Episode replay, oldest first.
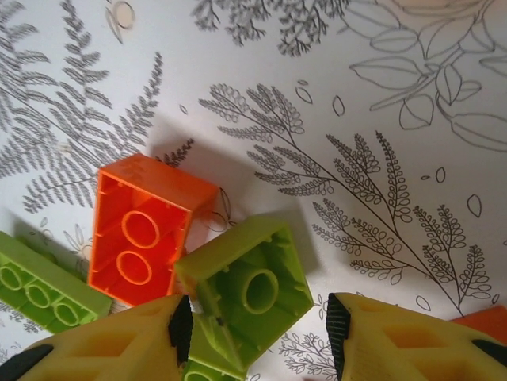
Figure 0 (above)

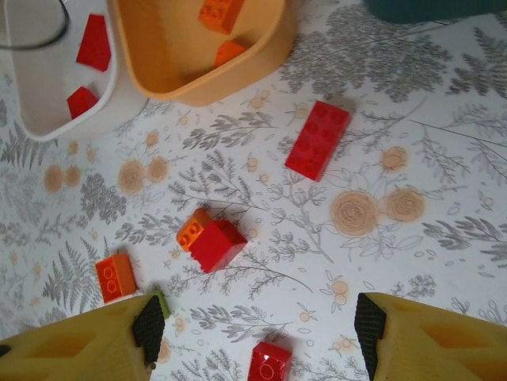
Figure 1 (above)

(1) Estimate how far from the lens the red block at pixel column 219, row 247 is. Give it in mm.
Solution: Estimated at 281 millimetres.
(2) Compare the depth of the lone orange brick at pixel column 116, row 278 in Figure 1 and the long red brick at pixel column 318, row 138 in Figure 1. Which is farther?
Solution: The more distant is the lone orange brick.
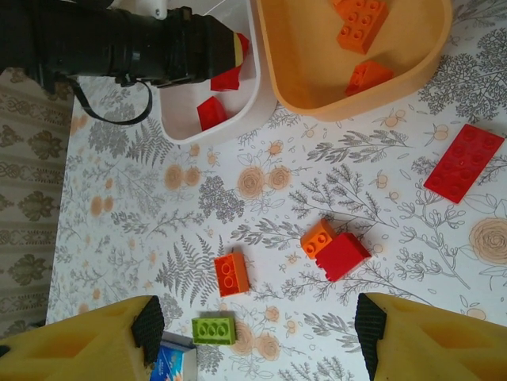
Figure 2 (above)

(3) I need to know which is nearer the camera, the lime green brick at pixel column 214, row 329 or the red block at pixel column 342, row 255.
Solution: The red block is the nearer one.
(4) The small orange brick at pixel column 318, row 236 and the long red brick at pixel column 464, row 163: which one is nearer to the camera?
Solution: That's the long red brick.
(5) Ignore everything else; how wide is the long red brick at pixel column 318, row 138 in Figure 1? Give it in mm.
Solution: That'd be about 34 millimetres.
